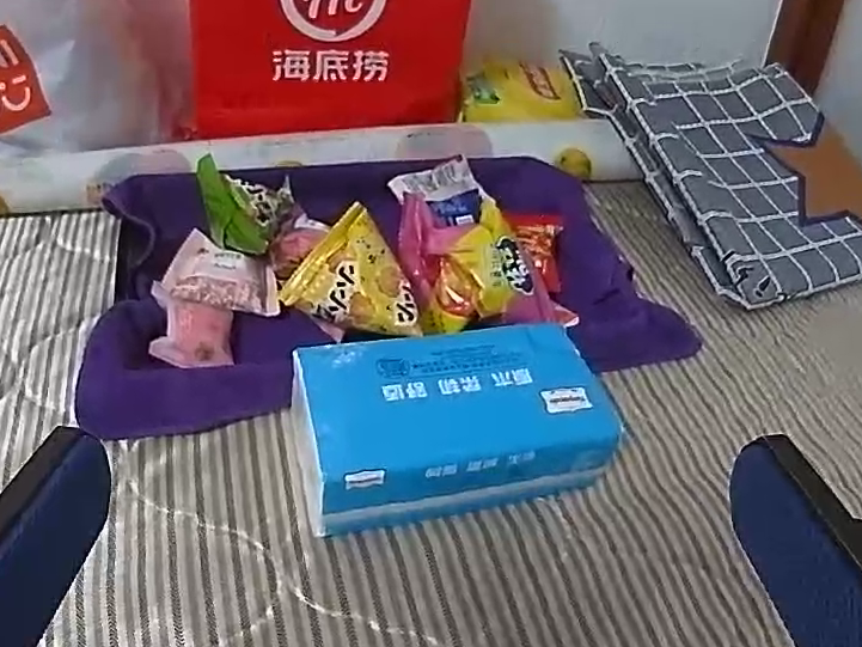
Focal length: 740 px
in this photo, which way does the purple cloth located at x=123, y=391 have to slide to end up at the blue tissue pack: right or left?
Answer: Right
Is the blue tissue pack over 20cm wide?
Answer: No
